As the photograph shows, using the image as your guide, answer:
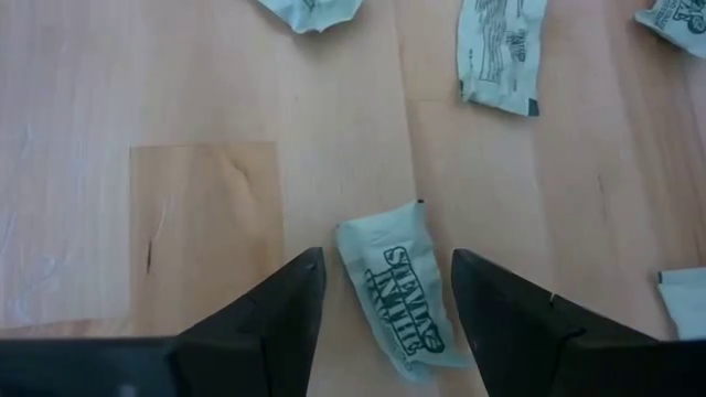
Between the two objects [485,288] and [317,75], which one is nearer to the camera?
[485,288]

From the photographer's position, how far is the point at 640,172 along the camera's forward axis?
13.4cm

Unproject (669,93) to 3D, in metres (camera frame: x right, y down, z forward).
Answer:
(0.126, -0.044, 0.142)

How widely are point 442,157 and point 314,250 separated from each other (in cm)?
5.3

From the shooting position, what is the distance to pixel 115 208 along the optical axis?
100 millimetres

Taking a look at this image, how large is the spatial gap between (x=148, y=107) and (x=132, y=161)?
0.017 meters

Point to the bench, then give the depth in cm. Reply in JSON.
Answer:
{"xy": [200, 165], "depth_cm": 10.6}

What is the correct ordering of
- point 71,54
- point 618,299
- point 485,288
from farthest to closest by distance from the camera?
point 618,299
point 71,54
point 485,288

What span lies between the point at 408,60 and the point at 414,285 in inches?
2.99

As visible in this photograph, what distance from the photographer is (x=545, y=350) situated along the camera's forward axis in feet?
0.204

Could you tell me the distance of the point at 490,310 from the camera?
0.081 meters

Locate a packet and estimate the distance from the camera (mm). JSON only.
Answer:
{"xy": [397, 303], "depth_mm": 101}

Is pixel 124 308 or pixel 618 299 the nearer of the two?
pixel 124 308

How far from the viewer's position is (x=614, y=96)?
137 millimetres

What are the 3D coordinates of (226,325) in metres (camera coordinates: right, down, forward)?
(-0.022, 0.021, 0.061)

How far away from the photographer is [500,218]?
0.121m

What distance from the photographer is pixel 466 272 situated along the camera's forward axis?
0.094 meters

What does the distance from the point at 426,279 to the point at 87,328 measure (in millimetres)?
94

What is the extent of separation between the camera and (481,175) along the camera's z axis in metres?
0.122
